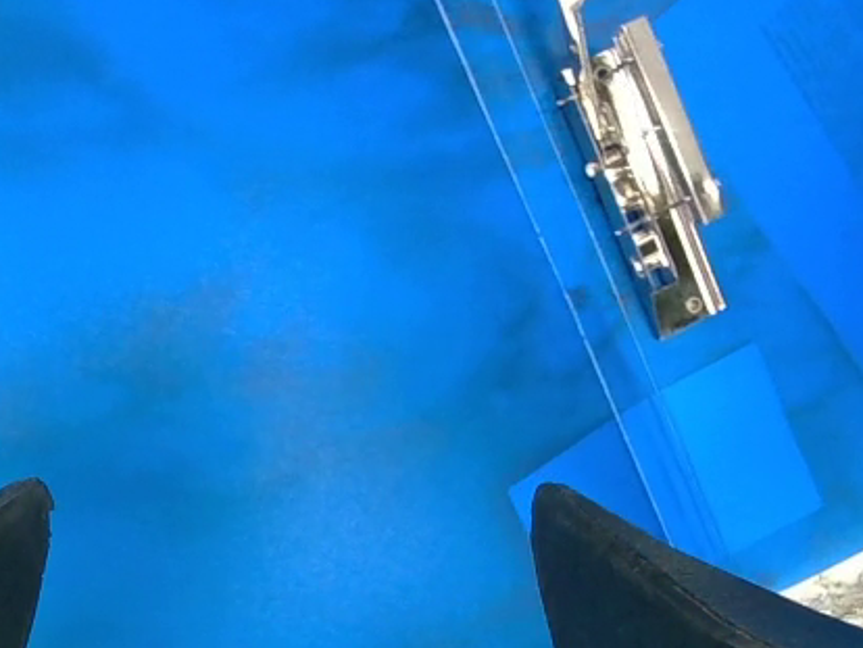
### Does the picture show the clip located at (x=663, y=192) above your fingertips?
Yes.

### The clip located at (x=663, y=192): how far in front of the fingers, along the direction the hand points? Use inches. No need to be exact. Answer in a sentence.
The approach depth from the fingertips to the clip located at (x=663, y=192) is about 6 inches.

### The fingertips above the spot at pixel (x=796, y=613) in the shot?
Yes.

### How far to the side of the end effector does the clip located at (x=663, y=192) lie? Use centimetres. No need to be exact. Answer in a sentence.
The lateral offset of the clip located at (x=663, y=192) from the gripper fingertips is 12 centimetres right.

